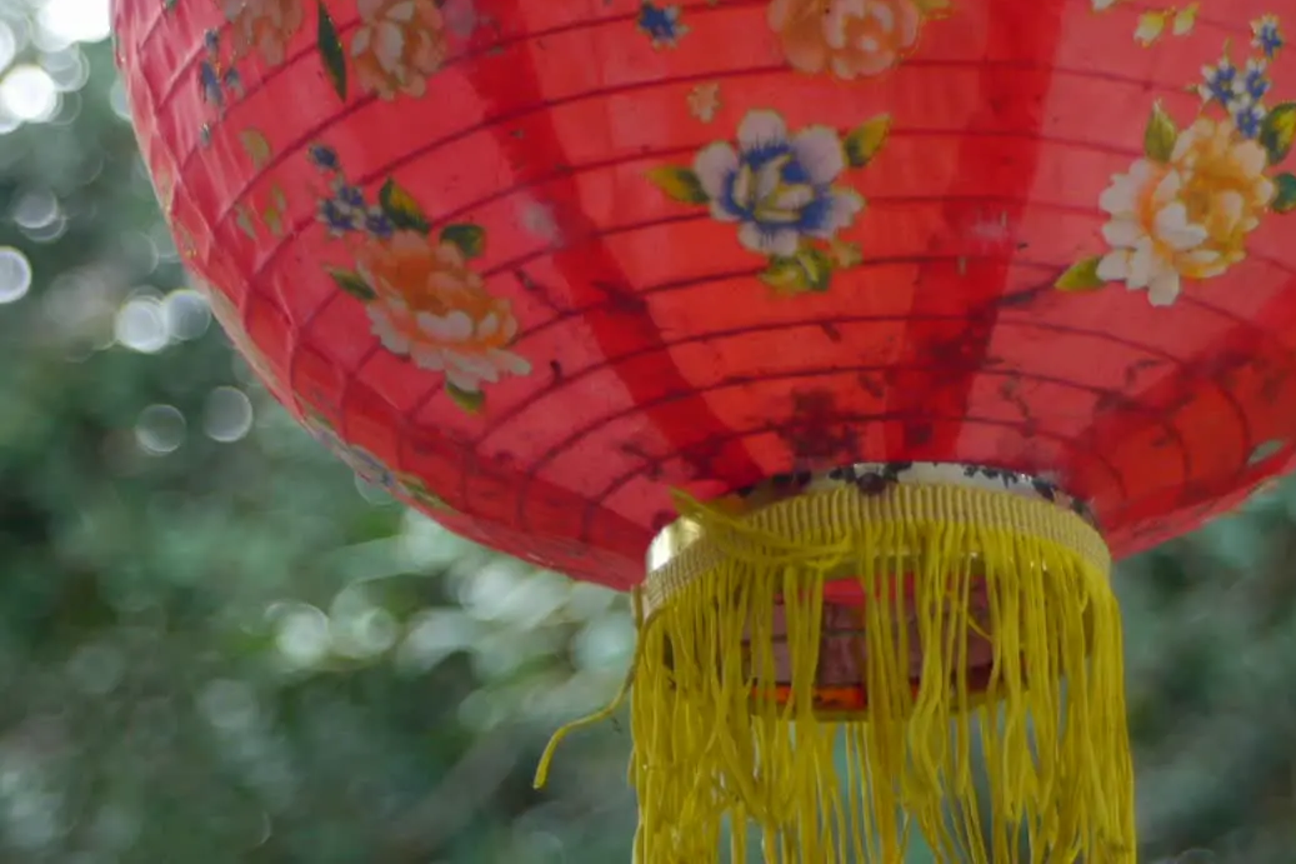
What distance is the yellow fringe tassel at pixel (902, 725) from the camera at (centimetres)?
About 78.6 centimetres from the camera.
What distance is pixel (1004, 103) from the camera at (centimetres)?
About 71.0 centimetres from the camera.
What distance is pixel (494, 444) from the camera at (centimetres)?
About 80.2 centimetres from the camera.
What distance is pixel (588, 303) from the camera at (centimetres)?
About 74.8 centimetres from the camera.
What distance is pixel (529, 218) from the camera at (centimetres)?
About 73.7 centimetres from the camera.
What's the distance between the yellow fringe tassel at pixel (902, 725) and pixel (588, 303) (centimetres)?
Best guess: 12.7 centimetres.
